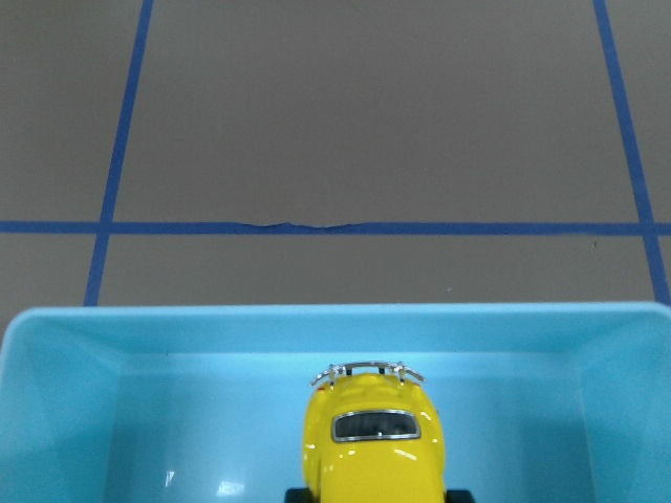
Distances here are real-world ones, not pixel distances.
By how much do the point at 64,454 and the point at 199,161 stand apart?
0.727ft

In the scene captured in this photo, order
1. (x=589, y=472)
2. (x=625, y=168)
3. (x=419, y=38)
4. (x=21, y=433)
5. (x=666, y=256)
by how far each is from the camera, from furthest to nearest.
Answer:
(x=419, y=38) > (x=625, y=168) > (x=666, y=256) > (x=589, y=472) > (x=21, y=433)

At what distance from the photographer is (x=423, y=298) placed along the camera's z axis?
1.114 ft

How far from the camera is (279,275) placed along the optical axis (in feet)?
1.15

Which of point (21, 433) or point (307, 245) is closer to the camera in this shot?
point (21, 433)

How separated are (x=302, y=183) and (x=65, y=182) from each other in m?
0.19

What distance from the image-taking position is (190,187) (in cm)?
37.8

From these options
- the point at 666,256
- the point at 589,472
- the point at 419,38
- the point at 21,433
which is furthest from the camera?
the point at 419,38

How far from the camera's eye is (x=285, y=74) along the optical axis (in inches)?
16.04

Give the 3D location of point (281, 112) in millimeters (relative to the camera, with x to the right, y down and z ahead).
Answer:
(-44, -112, 396)

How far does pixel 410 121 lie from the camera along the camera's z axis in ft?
1.27

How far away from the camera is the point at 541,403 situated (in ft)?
1.02

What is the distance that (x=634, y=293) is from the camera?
333 millimetres

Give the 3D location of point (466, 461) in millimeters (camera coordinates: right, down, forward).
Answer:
(82, 133, 303)

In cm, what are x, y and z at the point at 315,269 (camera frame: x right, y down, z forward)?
(-1.5, 1.5, 35.0)

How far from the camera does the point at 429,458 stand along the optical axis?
5.45 inches

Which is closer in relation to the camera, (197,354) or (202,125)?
(197,354)

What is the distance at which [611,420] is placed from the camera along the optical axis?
0.28 meters

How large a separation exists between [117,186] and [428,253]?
0.25 metres

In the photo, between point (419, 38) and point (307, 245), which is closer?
point (307, 245)

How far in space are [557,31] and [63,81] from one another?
1.392ft

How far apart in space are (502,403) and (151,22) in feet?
1.40

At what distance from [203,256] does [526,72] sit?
29.7 cm
